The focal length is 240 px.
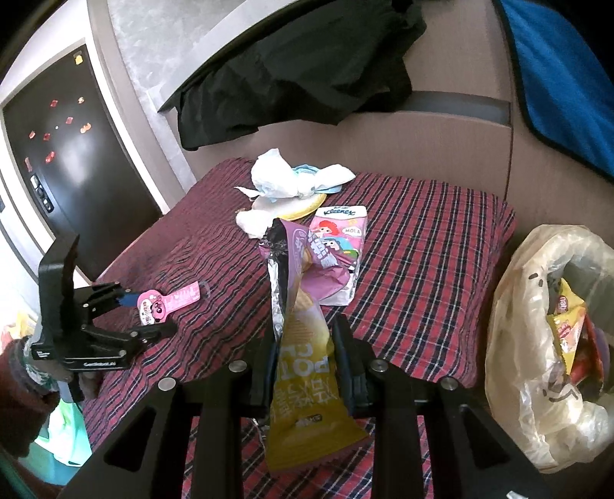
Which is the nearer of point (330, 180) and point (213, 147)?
point (330, 180)

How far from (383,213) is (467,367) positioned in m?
0.179

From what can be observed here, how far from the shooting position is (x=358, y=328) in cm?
16.2

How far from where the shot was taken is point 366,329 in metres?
0.159

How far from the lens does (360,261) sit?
19.7 centimetres

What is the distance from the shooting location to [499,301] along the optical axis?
151mm

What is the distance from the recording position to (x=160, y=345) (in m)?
0.203

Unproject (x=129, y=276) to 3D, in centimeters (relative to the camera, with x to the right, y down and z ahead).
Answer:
(-31.3, 3.0, 33.5)

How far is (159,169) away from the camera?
69.5cm

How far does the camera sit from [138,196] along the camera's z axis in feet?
5.764

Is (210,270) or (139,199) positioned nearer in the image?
(210,270)

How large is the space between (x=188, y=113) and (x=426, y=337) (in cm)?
65.2

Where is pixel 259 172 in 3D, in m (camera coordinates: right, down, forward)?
(-0.052, -0.100, 0.252)

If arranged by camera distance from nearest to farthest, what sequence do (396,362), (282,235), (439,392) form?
(439,392) < (282,235) < (396,362)

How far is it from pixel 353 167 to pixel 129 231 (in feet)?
7.430

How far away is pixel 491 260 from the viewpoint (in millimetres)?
174

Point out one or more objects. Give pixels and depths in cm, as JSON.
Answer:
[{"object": "tissue pack", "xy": [342, 234], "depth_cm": 20.6}, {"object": "yellow-purple snack bag", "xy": [302, 346], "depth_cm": 9.5}]

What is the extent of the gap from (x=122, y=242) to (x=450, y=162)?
2.445 m
